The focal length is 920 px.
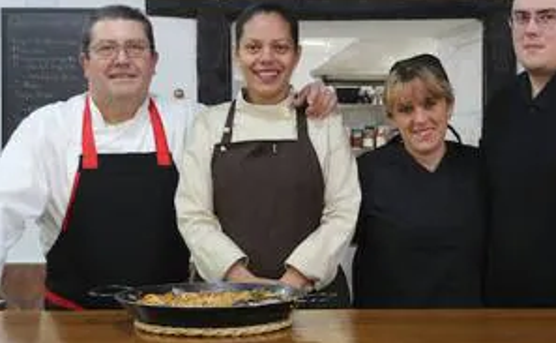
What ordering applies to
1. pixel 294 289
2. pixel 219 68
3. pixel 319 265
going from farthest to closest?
pixel 219 68 → pixel 319 265 → pixel 294 289

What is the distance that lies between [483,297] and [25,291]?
8.10ft

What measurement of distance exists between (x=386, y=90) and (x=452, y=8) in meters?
1.69

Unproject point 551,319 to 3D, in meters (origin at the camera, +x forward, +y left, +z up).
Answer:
(1.85, -0.56, -0.30)

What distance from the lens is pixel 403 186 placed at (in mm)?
2530

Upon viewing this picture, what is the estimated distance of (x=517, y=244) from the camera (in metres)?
2.39

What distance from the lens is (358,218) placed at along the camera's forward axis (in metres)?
2.55

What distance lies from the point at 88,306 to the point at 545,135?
1337 mm

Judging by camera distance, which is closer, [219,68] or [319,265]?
[319,265]

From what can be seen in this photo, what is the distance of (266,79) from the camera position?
8.06 feet

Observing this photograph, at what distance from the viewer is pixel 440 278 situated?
2469 millimetres

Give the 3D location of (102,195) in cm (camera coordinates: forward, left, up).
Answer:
(261, 48, -7)

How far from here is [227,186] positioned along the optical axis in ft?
8.18

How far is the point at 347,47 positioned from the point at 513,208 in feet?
8.39

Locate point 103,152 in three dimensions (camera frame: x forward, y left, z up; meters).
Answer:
(2.65, 0.48, 0.05)

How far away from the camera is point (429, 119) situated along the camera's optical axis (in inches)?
96.7

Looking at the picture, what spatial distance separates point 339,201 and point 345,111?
90.7 inches

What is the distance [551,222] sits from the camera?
2.36m

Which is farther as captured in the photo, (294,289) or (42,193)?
(42,193)

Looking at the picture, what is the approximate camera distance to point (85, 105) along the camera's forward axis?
2678 millimetres

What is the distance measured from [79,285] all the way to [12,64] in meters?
1.90

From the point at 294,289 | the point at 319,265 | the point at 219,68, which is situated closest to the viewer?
the point at 294,289
